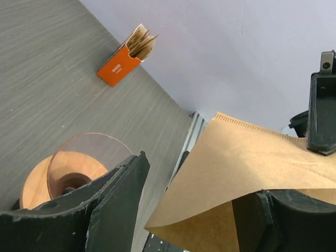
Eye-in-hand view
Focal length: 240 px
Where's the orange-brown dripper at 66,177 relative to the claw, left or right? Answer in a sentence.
To grasp the orange-brown dripper at 66,177, the jaws have to slide left.

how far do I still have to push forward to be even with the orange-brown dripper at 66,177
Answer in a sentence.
The approach depth from the fingertips to the orange-brown dripper at 66,177 is about 7.0 cm.

